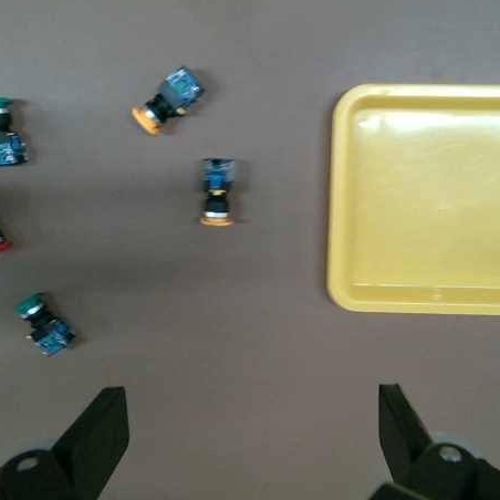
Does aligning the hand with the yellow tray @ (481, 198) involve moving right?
Yes.

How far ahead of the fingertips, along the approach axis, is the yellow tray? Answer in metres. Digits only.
0.354

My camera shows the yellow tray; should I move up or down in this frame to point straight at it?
up

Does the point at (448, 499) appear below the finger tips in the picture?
Yes.

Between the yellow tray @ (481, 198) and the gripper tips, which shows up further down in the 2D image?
The gripper tips.

